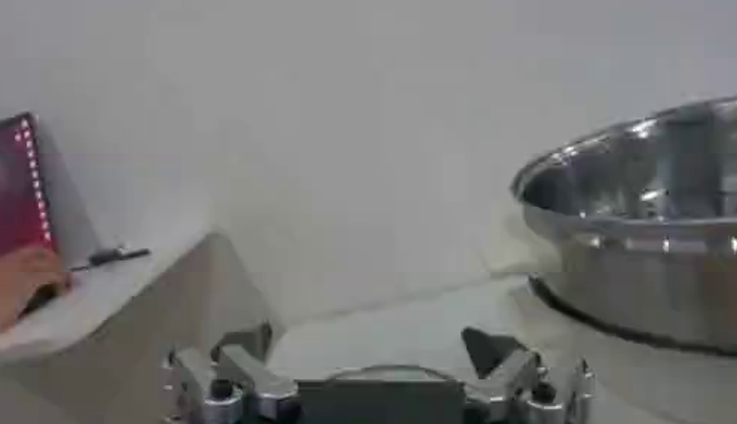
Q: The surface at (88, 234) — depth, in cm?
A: About 83.9 cm.
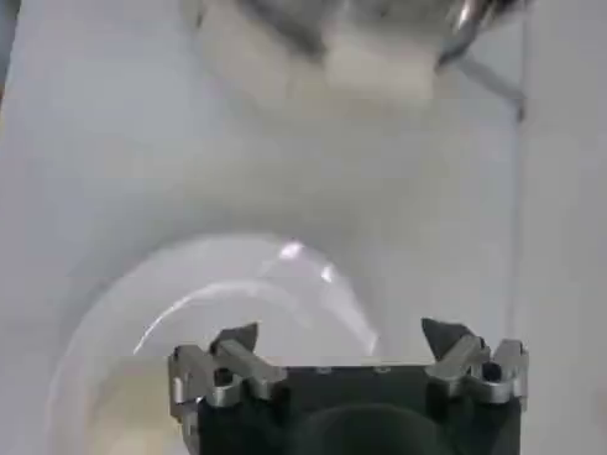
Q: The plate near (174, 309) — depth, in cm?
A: About 39.5 cm.
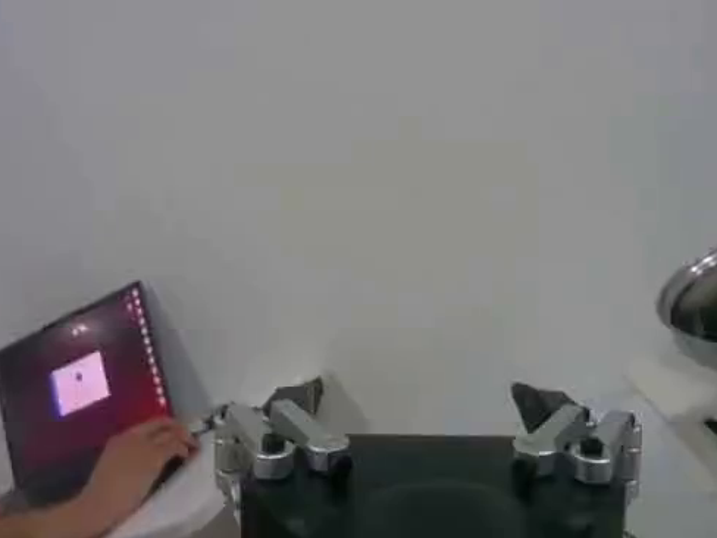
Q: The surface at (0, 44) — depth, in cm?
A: About 89.7 cm.
